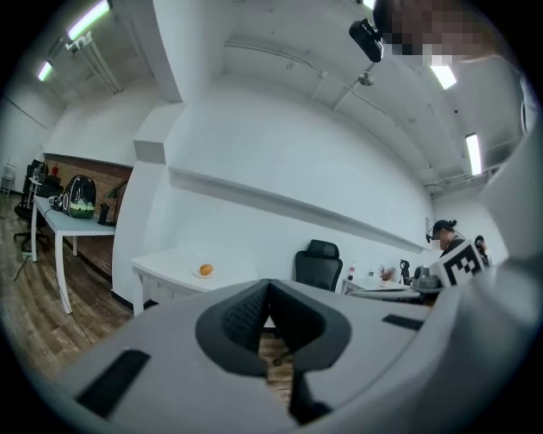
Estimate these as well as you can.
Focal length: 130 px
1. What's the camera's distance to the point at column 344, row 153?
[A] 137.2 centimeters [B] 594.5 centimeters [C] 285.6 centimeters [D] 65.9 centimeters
A
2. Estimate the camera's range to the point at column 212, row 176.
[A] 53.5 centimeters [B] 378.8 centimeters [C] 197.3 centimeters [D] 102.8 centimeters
D
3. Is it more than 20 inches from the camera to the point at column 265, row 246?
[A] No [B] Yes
B
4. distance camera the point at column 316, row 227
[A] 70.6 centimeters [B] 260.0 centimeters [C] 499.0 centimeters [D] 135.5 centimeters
D
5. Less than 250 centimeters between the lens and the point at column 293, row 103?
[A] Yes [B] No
A
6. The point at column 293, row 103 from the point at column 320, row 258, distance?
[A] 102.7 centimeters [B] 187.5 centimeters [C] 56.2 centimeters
B
